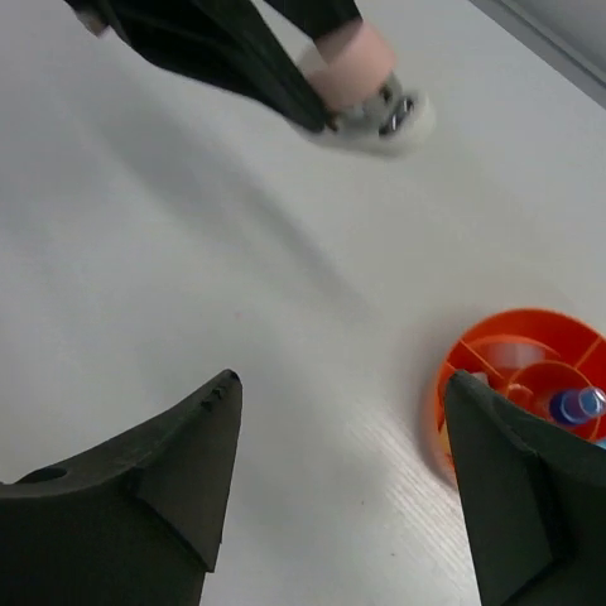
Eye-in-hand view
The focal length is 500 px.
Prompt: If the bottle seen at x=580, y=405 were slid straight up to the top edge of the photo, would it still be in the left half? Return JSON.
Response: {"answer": "no"}

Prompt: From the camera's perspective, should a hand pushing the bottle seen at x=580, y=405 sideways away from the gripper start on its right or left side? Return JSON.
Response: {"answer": "left"}

